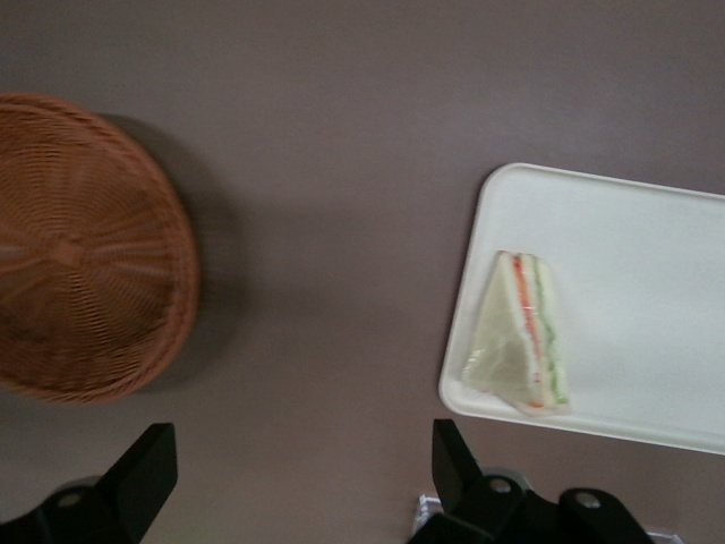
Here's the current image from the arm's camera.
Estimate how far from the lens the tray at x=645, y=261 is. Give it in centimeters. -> Roughly 42.6 centimeters.
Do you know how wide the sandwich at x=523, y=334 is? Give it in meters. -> Roughly 0.088 meters.
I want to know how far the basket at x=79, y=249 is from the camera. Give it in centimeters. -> Roughly 44.5 centimeters.
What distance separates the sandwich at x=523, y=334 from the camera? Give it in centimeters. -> Roughly 44.7 centimeters.
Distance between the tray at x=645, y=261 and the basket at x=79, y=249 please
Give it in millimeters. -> Roughly 564 millimeters.
